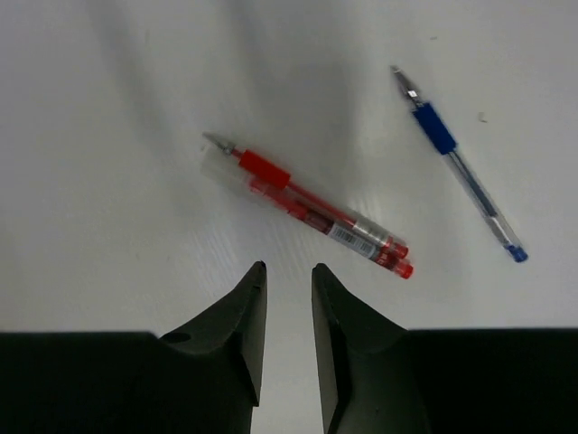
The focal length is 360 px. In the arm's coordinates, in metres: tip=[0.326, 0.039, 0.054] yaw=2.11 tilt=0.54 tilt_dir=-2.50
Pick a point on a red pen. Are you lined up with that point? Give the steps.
Red pen: pixel (249, 160)
Going straight down, the gripper lands at: (296, 222)
Error right in the picture ≈ -0.027 m
Error up in the picture ≈ 0.037 m
Picture right, in the arm's axes = (cos(yaw), sin(yaw)) = (cos(2.11), sin(2.11)) = (-0.513, 0.858)
Picture up, in the arm's axes = (-sin(yaw), cos(yaw)) = (-0.858, -0.513)
Move = error right * picture right + error up * picture up = -0.027 * (-0.513, 0.858) + 0.037 * (-0.858, -0.513) = (-0.018, -0.042) m
Target = tip + move = (0.326, 0.039) + (-0.018, -0.042) = (0.308, -0.003) m
Distance to move = sqrt((-0.018)^2 + (-0.042)^2) = 0.046 m
Lined up (within 0.02 m)? 0.046 >= 0.02, so no
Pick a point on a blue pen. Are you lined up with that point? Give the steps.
Blue pen: pixel (434, 128)
Going straight down, the gripper lands at: (296, 222)
Error right in the picture ≈ 0.074 m
Error up in the picture ≈ 0.055 m
Picture right, in the arm's axes = (cos(yaw), sin(yaw)) = (cos(2.11), sin(2.11)) = (-0.513, 0.858)
Picture up, in the arm's axes = (-sin(yaw), cos(yaw)) = (-0.858, -0.513)
Move = error right * picture right + error up * picture up = 0.074 * (-0.513, 0.858) + 0.055 * (-0.858, -0.513) = (-0.085, 0.035) m
Target = tip + move = (0.326, 0.039) + (-0.085, 0.035) = (0.241, 0.074) m
Distance to move = sqrt((-0.085)^2 + 0.035^2) = 0.092 m
Lined up (within 0.02 m)? 0.092 >= 0.02, so no
